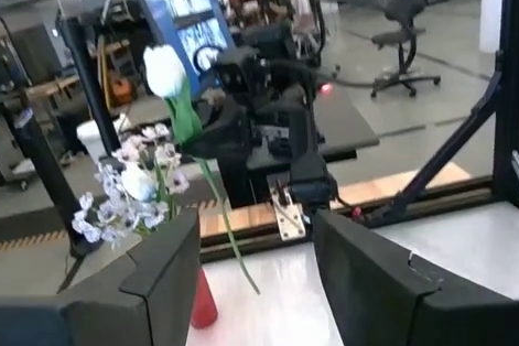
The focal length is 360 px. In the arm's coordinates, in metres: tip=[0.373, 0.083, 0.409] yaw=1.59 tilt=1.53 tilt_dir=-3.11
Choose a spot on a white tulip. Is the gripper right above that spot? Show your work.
White tulip: pixel (164, 69)
Spot straight below the gripper: below the picture
Offset right in the picture ≈ -0.062 m
Offset up in the picture ≈ 0.250 m
Picture right, in the arm's axes = (cos(yaw), sin(yaw)) = (cos(1.59), sin(1.59)) = (-0.019, 1.000)
Picture up, in the arm's axes = (-sin(yaw), cos(yaw)) = (-1.000, -0.019)
Move = offset right × picture right + offset up × picture up = -0.062 × (-0.019, 1.000) + 0.250 × (-1.000, -0.019) = (-0.249, -0.067) m
Target = tip + move = (0.373, 0.083) + (-0.249, -0.067) = (0.124, 0.016) m
Distance to move = √((-0.249)² + (-0.067)²) = 0.258 m
Lined up (within 0.02 m)? 0.258 ≥ 0.02, so no
